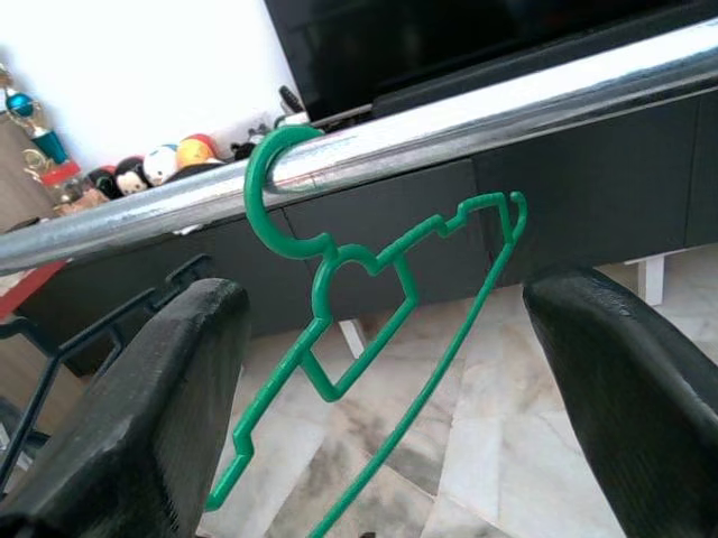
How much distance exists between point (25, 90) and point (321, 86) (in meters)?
0.818

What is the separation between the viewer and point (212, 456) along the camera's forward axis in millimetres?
76

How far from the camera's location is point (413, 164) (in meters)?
0.164

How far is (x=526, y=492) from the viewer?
863 mm

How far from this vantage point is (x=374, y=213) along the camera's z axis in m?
0.883

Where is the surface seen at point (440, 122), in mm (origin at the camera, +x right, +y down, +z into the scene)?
(25, -48, 148)

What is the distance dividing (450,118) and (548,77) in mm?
31

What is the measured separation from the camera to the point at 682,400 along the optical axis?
60mm

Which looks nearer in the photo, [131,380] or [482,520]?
[131,380]

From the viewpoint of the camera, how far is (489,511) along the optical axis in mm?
857

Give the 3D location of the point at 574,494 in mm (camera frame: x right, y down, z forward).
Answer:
(387, 408, 835)

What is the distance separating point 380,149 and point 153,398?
0.117 meters

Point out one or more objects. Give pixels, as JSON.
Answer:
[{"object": "green hanger", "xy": [357, 294]}]

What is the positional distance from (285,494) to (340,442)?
16.4cm

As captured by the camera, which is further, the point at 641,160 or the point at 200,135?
the point at 200,135

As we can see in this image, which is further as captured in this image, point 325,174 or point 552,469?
point 552,469

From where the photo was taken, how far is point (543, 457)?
0.902m

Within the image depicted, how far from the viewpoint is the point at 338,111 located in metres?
1.047
